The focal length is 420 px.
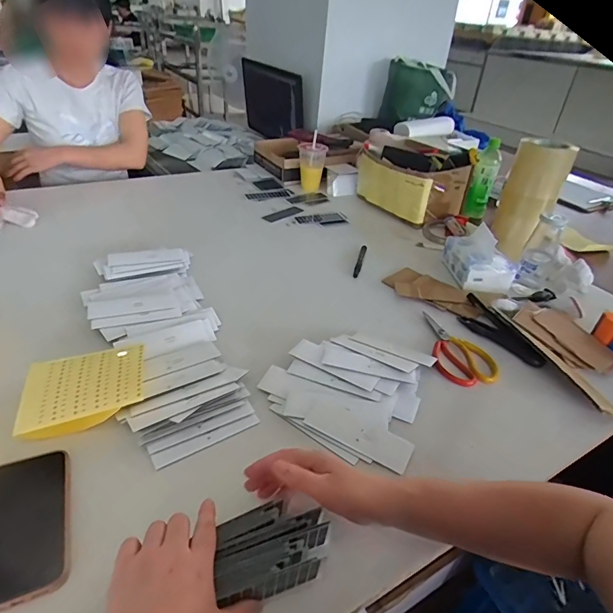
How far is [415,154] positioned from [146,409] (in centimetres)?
83.9

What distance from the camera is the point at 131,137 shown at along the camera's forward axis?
4.060ft

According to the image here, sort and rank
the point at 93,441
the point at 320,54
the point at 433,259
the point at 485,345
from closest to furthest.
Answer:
the point at 93,441 → the point at 485,345 → the point at 433,259 → the point at 320,54

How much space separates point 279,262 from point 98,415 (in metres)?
0.612

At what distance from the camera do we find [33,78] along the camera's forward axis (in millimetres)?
1091

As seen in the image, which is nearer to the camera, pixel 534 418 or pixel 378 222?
pixel 534 418

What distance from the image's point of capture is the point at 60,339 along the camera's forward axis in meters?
0.667

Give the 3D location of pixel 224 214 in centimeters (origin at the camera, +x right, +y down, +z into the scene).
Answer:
(-22.7, -25.3, 116.5)

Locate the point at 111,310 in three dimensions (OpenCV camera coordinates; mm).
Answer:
(-314, 6, 681)

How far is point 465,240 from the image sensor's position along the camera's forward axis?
870 millimetres

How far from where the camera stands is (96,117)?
1176mm

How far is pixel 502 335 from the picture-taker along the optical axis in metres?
0.730

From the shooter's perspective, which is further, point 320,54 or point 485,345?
point 320,54

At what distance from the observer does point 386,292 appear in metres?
0.831

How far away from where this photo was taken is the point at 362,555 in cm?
80.6

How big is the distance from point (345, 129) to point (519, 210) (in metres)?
0.761

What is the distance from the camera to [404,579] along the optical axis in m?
0.782

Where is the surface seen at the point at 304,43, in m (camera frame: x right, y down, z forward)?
(-0.009, -0.999, 1.602)

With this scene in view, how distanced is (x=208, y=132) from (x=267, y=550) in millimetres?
1610

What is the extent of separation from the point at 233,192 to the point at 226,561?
0.982 metres

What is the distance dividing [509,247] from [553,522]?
84.8 centimetres

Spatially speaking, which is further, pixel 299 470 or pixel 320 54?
pixel 320 54

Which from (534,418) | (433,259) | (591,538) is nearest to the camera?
(591,538)
